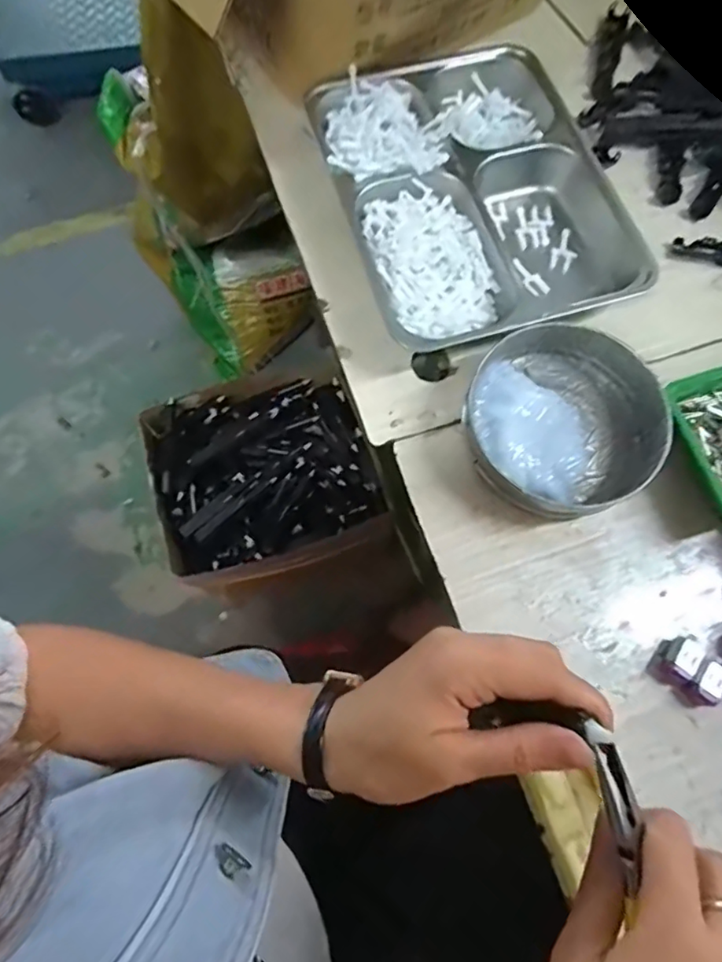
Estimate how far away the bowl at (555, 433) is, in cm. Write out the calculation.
Endpoints: (461, 421), (672, 421)
Actual size ≈ 15.6 cm
Size in the image = 672 - 461 = 211 px
Focal length ≈ 560 px
Distance = focal length · actual size / size in the image = 560 · 15.6 / 211 = 41.4 cm
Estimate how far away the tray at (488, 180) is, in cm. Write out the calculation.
Endpoints: (427, 61), (524, 328)
Actual size ≈ 24.3 cm
Size in the image = √((524 - 427)² + (328 - 61)²) = 284 px
Distance = focal length · actual size / size in the image = 560 · 24.3 / 284 = 47.9 cm
